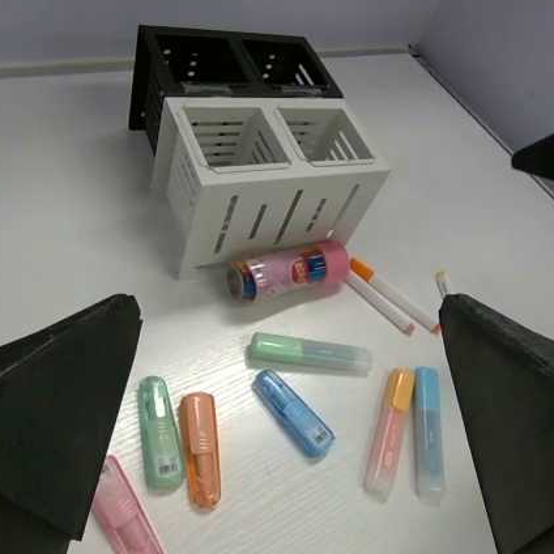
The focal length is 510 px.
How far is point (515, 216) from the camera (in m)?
0.736
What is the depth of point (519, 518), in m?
0.098
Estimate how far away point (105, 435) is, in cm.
12.6
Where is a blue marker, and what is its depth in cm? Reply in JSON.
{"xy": [306, 429], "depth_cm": 42.1}
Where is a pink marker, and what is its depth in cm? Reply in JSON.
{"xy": [116, 507], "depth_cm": 34.2}
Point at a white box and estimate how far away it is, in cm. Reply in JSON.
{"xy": [256, 174], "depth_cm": 41.3}
